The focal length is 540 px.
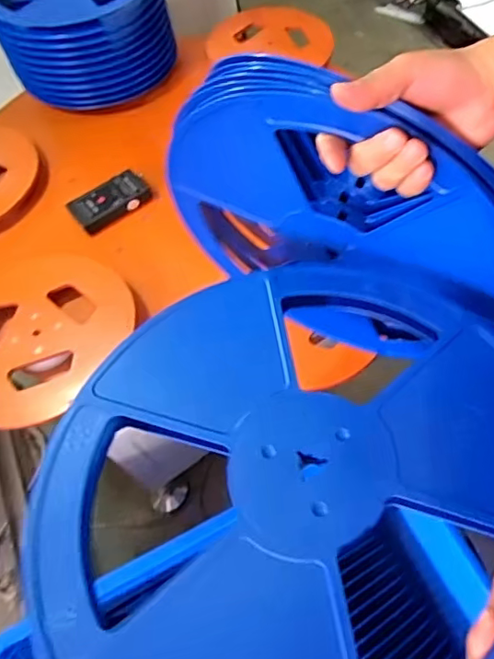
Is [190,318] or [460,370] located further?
[190,318]

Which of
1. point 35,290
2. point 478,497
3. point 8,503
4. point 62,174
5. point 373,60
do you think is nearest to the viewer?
point 478,497

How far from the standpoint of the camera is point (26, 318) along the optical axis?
2.885ft

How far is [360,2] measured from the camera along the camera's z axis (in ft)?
6.879

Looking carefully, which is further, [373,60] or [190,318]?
[373,60]

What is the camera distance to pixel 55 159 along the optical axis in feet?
3.494

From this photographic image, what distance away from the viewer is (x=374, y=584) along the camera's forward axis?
1.152 feet

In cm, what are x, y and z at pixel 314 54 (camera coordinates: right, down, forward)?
(15.7, -62.8, 116.2)

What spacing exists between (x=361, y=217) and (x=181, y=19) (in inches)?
51.34

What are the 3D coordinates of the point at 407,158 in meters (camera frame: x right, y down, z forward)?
(0.102, -0.108, 0.318)

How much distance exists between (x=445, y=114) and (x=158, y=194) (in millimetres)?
737

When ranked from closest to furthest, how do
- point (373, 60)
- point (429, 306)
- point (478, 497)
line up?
point (478, 497) < point (429, 306) < point (373, 60)

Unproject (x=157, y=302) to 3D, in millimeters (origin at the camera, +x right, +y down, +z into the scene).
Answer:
(-135, -51, 920)

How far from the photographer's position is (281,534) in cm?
32.3

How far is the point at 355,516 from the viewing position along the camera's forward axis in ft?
1.053

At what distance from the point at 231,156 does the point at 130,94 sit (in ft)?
2.593

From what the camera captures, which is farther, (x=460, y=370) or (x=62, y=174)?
(x=62, y=174)

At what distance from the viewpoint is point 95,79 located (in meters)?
1.071

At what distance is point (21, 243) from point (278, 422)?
0.737 m

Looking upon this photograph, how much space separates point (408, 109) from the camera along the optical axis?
32.3 centimetres

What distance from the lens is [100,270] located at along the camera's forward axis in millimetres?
932

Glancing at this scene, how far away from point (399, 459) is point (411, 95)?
23.1cm

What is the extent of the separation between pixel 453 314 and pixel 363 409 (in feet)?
0.343
